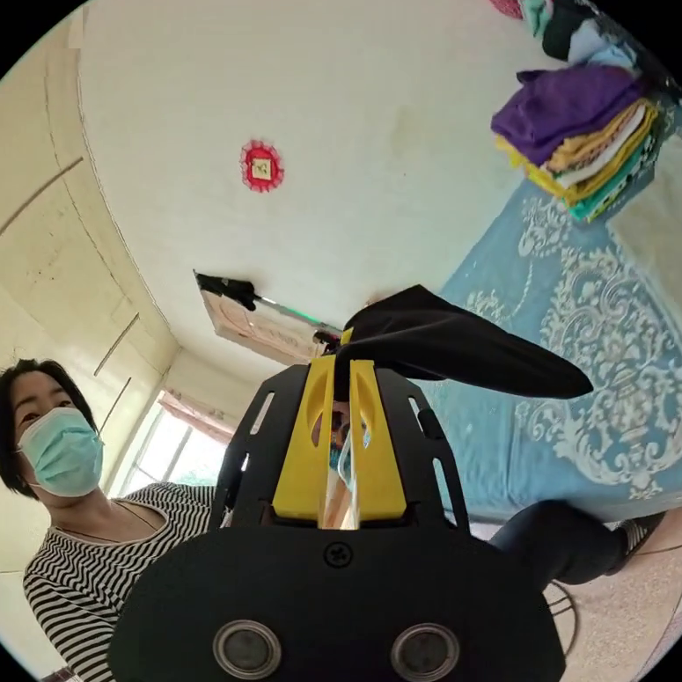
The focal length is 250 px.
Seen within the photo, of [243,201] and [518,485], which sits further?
[243,201]

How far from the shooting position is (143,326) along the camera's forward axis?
2454 mm

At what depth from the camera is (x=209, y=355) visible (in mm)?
3216

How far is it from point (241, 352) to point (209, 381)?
1.023m

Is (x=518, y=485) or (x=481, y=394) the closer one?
(x=518, y=485)

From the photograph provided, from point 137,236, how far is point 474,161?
2.283m

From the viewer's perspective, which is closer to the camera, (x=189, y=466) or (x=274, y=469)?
(x=274, y=469)

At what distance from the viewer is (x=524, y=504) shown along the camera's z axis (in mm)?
286

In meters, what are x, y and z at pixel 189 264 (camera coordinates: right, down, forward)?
(-1.169, -0.620, 1.673)

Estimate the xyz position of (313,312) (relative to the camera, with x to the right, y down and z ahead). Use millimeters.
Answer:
(-192, -201, 1737)

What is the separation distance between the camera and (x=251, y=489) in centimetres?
5.8

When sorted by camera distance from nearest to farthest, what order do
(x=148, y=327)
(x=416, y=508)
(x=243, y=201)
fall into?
(x=416, y=508), (x=243, y=201), (x=148, y=327)

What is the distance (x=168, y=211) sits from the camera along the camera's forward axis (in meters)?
1.240

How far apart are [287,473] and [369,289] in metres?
1.372

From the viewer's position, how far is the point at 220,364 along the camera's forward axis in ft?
10.822

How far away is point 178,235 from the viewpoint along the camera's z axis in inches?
55.80

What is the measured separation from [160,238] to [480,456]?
2.216m

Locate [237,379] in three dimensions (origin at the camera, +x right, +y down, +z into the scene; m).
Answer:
(-1.490, 0.535, 3.318)

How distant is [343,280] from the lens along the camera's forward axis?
4.561ft

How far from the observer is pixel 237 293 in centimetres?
173.1

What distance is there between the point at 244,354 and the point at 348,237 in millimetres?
2035

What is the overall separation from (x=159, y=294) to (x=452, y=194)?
2.792 meters

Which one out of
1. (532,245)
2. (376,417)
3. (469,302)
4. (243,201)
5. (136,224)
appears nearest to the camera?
(376,417)
